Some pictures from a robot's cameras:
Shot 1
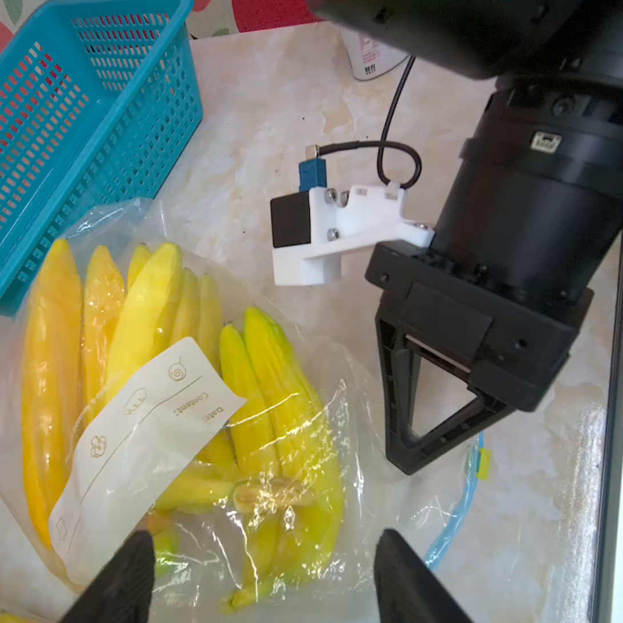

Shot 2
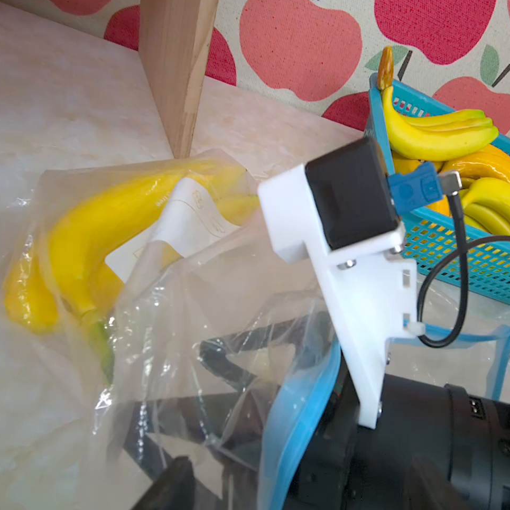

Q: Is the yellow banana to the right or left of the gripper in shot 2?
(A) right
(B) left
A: (A) right
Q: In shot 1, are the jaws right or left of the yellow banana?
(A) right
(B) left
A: (A) right
